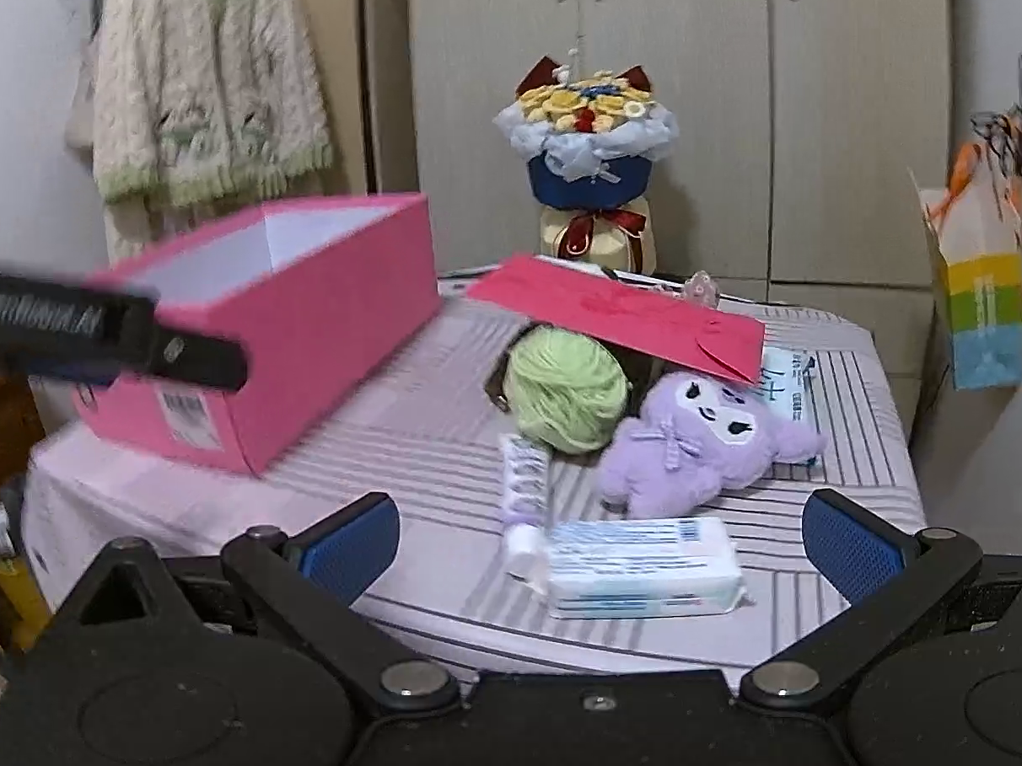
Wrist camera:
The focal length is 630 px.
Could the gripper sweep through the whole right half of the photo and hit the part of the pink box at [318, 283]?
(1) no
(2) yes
(1)
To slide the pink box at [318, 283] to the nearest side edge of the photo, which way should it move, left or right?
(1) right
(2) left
(2)
